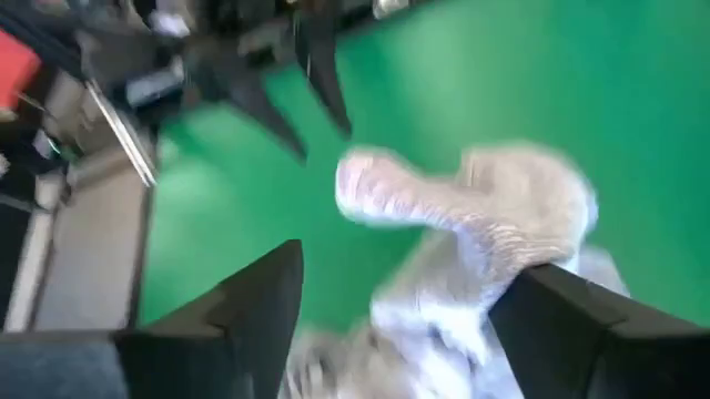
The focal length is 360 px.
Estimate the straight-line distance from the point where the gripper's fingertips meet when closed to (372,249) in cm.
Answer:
26.3

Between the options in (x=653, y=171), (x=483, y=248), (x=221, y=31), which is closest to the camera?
(x=483, y=248)

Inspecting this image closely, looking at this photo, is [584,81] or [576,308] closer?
[576,308]

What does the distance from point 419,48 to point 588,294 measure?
0.449 m

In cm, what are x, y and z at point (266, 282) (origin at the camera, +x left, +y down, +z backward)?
(1.8, 1.7, -7.4)

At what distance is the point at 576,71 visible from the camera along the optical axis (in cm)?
36.7

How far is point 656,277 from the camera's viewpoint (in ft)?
0.899

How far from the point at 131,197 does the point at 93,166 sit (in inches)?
6.01

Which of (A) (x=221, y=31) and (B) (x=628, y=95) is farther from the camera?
(B) (x=628, y=95)

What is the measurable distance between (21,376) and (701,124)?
0.436 meters

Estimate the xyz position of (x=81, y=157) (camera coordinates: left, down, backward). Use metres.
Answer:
(0.504, -0.079, -0.657)

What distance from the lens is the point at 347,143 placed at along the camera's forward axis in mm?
440

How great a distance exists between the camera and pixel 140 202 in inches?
21.53

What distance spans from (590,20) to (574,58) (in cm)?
5.3

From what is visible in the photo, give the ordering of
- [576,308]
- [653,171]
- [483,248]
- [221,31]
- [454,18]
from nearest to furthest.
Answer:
[576,308] → [483,248] → [221,31] → [653,171] → [454,18]

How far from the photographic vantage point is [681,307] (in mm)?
262

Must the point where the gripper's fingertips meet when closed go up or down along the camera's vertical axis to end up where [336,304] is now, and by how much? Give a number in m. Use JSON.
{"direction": "down", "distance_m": 0.086}

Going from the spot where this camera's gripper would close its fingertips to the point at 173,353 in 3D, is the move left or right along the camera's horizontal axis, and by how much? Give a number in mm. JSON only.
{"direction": "left", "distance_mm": 32}

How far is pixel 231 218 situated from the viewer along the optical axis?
1.514 ft

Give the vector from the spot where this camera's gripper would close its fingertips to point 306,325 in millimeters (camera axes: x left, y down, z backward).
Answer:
(57, 108, -253)

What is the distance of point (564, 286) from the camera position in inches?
2.82

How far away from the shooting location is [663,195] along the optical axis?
293 millimetres

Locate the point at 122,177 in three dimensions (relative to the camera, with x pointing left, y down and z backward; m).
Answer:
(0.383, -0.037, -0.590)

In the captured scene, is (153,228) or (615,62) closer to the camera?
(615,62)

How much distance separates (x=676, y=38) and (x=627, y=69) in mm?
51

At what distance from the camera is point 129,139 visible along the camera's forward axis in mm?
532

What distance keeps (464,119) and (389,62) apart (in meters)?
0.139
